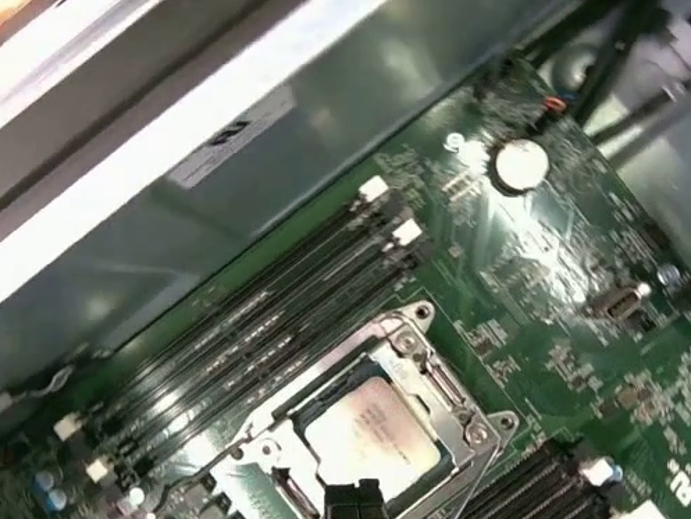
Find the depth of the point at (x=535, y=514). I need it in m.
Close to 0.214 meters.
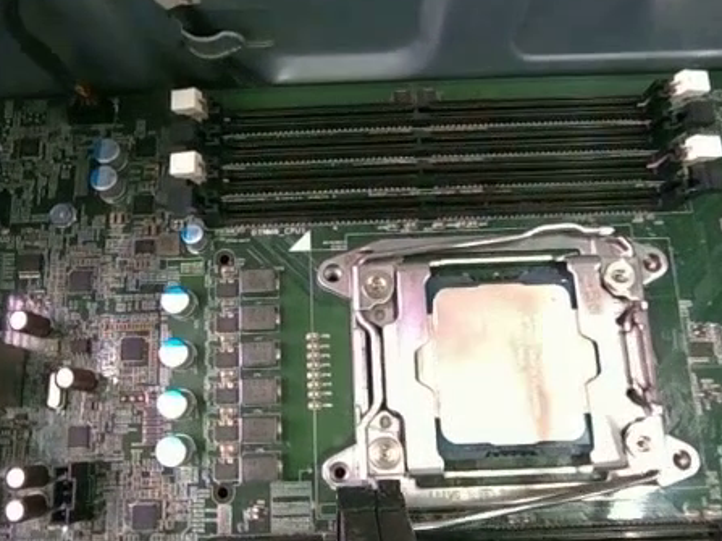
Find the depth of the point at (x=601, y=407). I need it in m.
Close to 0.176 meters.
